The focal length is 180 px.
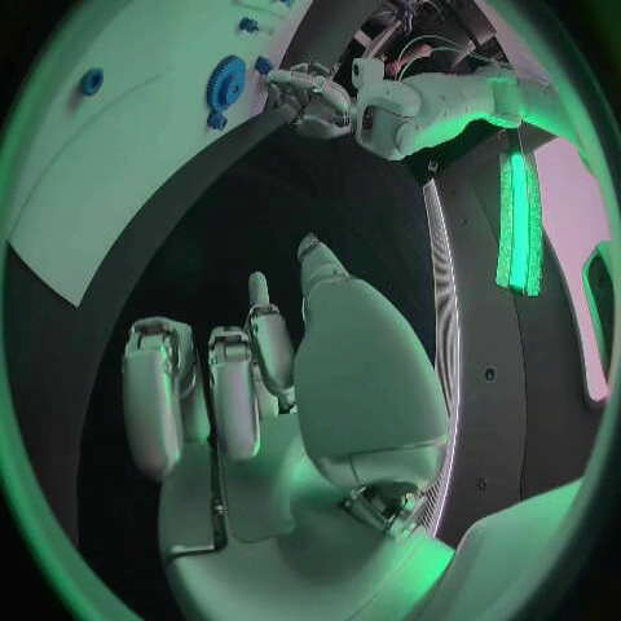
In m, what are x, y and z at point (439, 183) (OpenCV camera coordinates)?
(1.870, -1.435, 1.762)

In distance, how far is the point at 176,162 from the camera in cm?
15.2

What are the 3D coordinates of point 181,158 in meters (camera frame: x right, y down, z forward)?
(-0.159, -0.156, 0.157)

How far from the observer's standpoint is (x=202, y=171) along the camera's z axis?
22.8 centimetres

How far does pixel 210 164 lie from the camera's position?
23.8cm

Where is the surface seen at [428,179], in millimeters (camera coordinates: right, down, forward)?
(1815, -1556, 1908)

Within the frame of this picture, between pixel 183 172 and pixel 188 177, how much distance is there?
0.023 metres

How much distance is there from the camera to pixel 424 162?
1766 millimetres

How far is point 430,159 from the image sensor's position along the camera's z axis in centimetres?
170.6

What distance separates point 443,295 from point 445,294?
0.114 feet

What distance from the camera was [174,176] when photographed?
165 millimetres

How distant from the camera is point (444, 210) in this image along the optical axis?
1.628 metres

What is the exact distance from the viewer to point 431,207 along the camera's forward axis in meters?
1.789

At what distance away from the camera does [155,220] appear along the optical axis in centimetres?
18.1
